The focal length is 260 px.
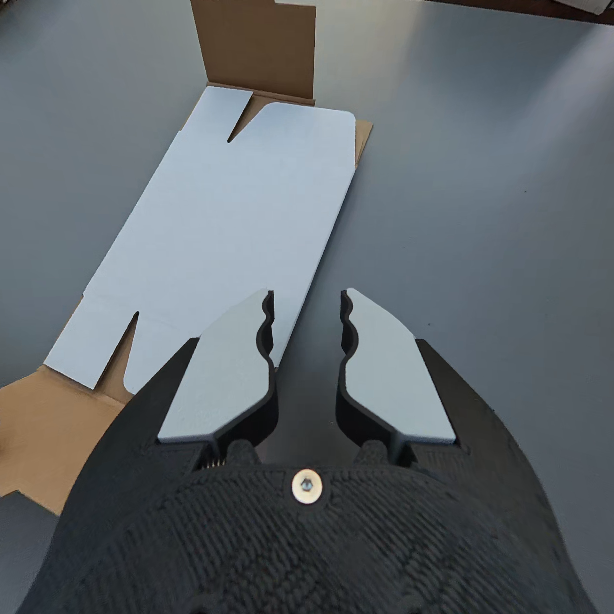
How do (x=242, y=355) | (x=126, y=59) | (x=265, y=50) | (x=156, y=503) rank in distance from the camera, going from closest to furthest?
(x=156, y=503)
(x=242, y=355)
(x=265, y=50)
(x=126, y=59)

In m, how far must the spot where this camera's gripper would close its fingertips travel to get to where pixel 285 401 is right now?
0.066

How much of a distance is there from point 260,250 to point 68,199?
6.96 inches

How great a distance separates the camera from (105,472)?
5.6cm

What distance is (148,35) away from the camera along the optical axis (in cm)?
25.7

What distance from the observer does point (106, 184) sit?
0.695 feet

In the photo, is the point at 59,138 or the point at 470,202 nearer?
the point at 470,202

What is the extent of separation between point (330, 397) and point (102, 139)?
28.8cm

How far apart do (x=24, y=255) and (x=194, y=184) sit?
0.145m

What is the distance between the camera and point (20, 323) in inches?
7.33

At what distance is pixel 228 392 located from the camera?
73mm

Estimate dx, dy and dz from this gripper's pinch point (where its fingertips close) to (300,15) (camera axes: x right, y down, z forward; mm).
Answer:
(-5, -184, 25)

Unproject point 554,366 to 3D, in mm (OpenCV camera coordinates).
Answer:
(137, 33, 143)

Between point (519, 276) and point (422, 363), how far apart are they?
125 millimetres

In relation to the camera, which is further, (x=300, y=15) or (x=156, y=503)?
(x=300, y=15)

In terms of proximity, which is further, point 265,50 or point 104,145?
point 104,145

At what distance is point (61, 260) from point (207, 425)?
219mm

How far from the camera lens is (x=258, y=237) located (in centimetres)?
17.6

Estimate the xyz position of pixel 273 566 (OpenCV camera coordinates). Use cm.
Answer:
(-0.5, 4.1, 4.1)

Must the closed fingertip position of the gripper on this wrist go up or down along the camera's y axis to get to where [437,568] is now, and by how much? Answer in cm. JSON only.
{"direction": "down", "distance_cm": 4.9}

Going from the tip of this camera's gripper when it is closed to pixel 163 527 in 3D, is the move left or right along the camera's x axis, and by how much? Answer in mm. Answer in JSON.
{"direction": "left", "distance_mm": 25}

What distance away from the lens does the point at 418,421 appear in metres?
0.066

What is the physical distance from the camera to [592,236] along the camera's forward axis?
159 millimetres

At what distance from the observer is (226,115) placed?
211 mm

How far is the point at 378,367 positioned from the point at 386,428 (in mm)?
20

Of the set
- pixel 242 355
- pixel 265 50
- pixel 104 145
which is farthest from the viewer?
pixel 104 145

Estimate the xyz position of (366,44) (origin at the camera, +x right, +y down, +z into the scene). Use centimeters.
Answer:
(5.2, -22.7, 22.2)
